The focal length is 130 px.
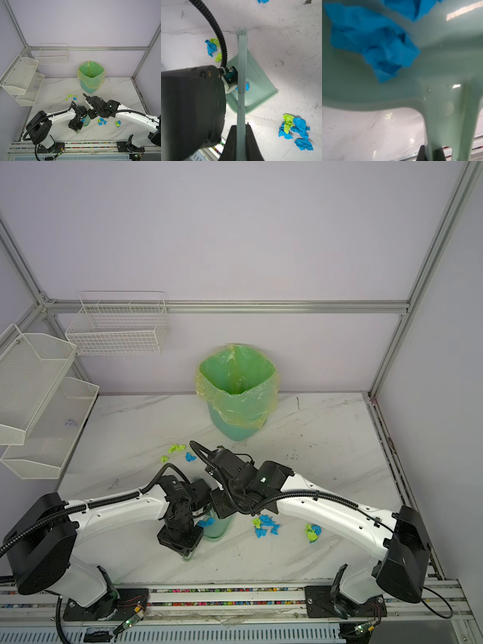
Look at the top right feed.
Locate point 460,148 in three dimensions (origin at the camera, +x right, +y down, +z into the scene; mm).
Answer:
(39, 43, 80)

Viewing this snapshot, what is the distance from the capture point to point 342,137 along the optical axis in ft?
0.46

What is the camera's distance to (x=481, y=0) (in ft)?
0.18

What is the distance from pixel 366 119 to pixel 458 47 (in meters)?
0.10

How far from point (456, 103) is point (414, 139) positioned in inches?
3.56

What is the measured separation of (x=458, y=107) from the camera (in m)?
0.07

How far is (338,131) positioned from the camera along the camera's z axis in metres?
0.13

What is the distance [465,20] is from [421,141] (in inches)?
4.98

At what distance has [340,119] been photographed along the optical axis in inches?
4.84

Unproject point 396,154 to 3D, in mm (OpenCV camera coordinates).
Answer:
(-6, 86, 164)

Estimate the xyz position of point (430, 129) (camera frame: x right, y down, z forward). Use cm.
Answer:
(1.7, 2.7, 7.4)

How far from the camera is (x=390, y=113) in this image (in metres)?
0.12

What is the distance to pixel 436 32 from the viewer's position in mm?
68

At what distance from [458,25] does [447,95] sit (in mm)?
36

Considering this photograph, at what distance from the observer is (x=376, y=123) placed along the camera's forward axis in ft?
0.41

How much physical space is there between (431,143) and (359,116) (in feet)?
0.22

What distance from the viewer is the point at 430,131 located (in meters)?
0.07
